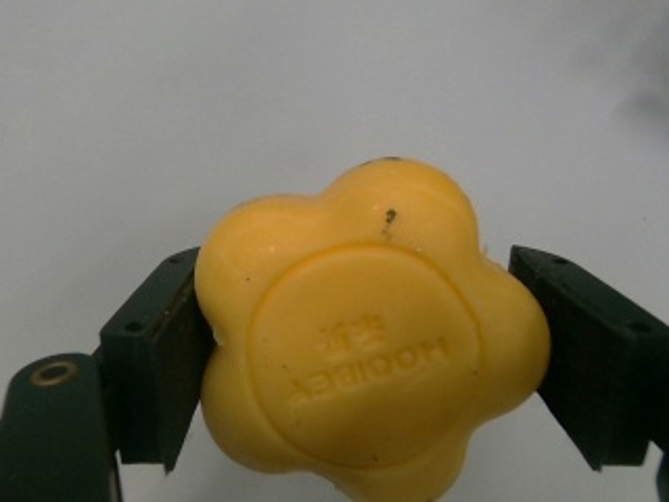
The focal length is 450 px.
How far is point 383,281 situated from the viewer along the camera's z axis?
6.9 cm

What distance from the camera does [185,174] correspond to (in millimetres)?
170

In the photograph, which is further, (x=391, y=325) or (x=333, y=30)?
(x=333, y=30)

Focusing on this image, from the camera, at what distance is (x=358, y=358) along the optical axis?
7.0 cm

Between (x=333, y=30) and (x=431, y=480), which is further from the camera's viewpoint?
(x=333, y=30)

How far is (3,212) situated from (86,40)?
0.271 feet

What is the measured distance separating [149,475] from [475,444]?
10.2cm

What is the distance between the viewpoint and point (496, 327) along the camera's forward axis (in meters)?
0.073

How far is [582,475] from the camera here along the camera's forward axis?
0.144 metres

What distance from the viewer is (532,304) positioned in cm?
7.8

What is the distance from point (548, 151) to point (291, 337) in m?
0.153

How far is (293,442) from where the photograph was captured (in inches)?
2.83

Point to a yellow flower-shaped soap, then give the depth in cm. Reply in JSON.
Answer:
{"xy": [362, 354], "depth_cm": 7.0}

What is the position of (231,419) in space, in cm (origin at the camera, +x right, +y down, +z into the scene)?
(-1.7, 2.8, 7.3)

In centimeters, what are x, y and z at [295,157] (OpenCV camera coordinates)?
(-1.5, -3.6, 17.5)

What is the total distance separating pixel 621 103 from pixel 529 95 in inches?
1.49

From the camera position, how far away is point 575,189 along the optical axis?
17.7 cm

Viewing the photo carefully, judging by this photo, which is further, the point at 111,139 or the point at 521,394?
the point at 111,139
